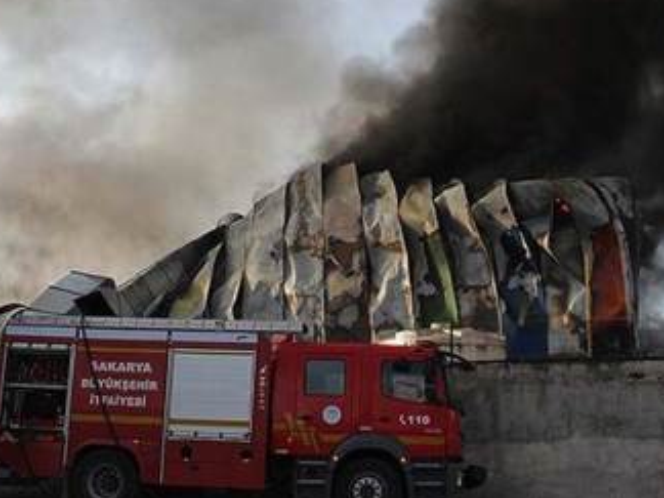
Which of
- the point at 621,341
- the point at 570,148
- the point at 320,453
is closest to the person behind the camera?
the point at 320,453

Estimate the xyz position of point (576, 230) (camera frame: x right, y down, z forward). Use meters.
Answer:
(5.93, -0.45, 26.34)

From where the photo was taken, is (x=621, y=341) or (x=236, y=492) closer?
(x=236, y=492)

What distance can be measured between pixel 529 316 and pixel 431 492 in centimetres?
1092

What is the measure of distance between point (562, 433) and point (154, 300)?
1227cm

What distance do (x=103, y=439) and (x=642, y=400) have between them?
8339 mm

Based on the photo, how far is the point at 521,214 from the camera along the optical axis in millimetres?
26714

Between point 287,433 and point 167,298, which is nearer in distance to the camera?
point 287,433

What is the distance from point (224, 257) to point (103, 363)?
11.7 m

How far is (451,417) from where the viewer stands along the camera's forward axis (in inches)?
611

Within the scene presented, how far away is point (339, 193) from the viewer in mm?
27976

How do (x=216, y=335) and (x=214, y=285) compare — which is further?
(x=214, y=285)

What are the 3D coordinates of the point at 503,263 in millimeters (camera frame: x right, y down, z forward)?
(4114, 345, 26222)

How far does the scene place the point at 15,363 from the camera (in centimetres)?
1628

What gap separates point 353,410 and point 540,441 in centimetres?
372

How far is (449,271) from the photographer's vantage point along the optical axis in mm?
26065

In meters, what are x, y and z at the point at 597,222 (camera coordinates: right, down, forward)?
(6.44, -0.64, 26.36)

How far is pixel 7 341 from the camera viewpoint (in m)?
16.3

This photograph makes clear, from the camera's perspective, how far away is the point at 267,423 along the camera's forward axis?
15704 mm

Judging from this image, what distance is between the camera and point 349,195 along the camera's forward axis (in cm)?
2789

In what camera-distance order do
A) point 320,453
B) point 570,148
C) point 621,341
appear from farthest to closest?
point 570,148 → point 621,341 → point 320,453

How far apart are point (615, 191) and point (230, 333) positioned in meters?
14.3

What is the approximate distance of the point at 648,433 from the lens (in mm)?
17284
